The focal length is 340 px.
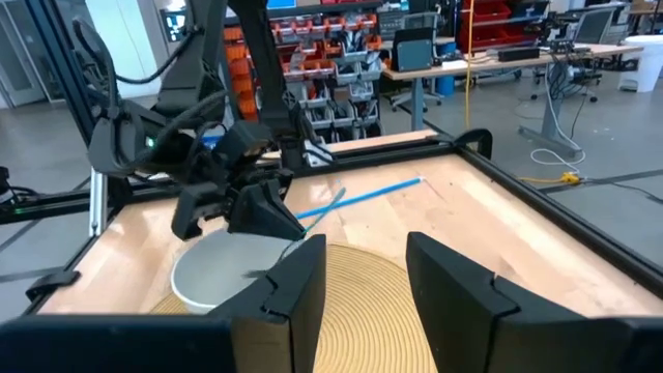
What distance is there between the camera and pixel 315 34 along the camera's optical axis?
207.7 centimetres

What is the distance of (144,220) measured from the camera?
0.621 metres

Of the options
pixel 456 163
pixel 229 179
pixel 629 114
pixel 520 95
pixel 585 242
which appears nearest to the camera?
pixel 229 179

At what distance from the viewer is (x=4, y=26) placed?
186.08 inches

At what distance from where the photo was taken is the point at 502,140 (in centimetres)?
293.7

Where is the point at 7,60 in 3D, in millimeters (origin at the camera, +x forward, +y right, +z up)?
(4773, -4698, 1828)

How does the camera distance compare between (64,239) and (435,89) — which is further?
(435,89)

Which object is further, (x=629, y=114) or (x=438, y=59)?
(x=629, y=114)

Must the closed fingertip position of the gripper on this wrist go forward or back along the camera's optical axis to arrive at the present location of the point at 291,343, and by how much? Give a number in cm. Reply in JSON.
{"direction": "back", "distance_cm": 5.1}

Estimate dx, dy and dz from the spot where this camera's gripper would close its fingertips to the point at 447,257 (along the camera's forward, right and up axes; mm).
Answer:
(-26, 18, 1)

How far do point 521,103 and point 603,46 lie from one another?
144.6 cm

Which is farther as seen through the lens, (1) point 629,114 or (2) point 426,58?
(1) point 629,114

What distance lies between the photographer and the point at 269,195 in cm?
38.5

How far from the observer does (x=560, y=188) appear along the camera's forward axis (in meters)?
2.150

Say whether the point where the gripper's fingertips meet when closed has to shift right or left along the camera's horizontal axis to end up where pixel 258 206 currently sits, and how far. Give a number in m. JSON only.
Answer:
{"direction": "left", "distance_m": 0.092}

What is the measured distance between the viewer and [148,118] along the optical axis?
345 mm

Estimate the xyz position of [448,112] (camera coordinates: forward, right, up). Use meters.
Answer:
(3.785, 1.304, 0.852)

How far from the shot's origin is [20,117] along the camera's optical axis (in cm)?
526.3

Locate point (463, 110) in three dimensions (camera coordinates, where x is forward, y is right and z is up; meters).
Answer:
(3.802, 1.489, 0.880)

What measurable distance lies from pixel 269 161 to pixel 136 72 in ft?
16.915

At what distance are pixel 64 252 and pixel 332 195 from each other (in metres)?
2.150

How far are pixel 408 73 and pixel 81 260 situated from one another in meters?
2.092

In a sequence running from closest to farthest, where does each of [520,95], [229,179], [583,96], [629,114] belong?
[229,179]
[629,114]
[583,96]
[520,95]

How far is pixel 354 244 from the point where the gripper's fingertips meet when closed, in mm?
390

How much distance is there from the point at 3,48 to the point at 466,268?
22.685 feet

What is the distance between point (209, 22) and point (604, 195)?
8.038ft

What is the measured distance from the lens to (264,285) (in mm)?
68
